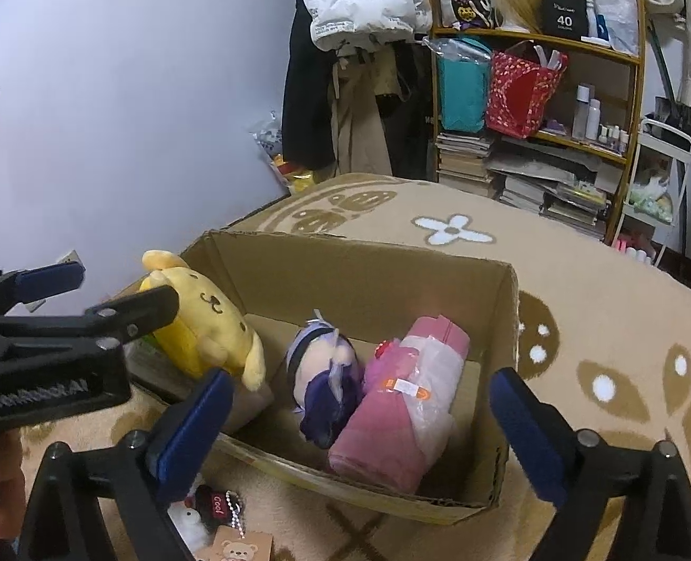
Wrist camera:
cardboard box pixel = (362,267)
